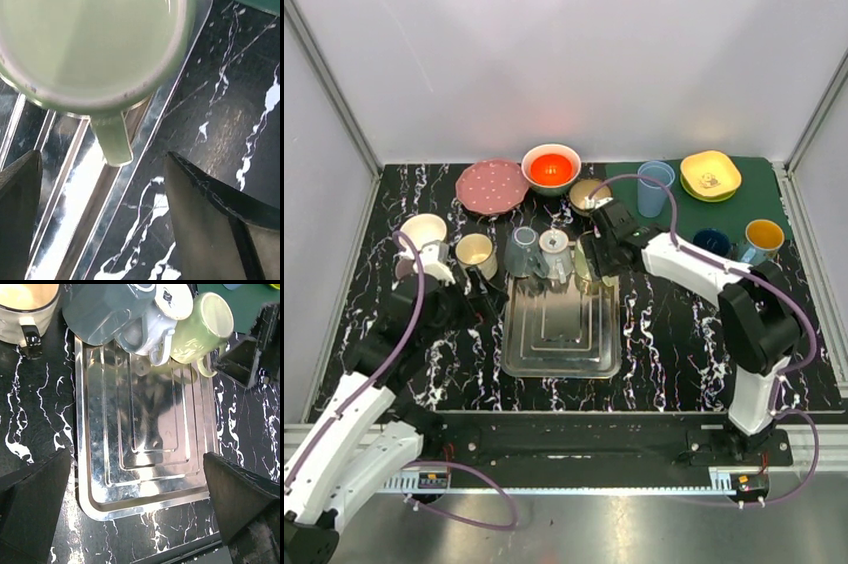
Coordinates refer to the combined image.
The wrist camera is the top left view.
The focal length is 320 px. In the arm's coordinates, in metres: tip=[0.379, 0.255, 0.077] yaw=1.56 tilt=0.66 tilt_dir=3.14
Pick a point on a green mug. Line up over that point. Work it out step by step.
Green mug: pixel (86, 7)
Spot straight below the gripper: (102, 156)
Offset right in the image: about -0.004 m
Offset up in the image: about 0.064 m
Image right, in the arm's axes = (cos(yaw), sin(yaw)) = (cos(1.56), sin(1.56)) = (0.011, 1.000)
Image up, in the arm's axes = (-sin(yaw), cos(yaw)) = (-1.000, 0.011)
Move = offset right * image right + offset up * image up = -0.004 * (0.011, 1.000) + 0.064 * (-1.000, 0.011) = (-0.064, -0.003) m
Target = tip + move = (0.379, 0.255) + (-0.064, -0.003) = (0.315, 0.252) m
Length of the move = sqrt((-0.064)^2 + (-0.003)^2) = 0.064 m
Lined up to begin with (within 0.02 m)? 0.064 >= 0.02, so no
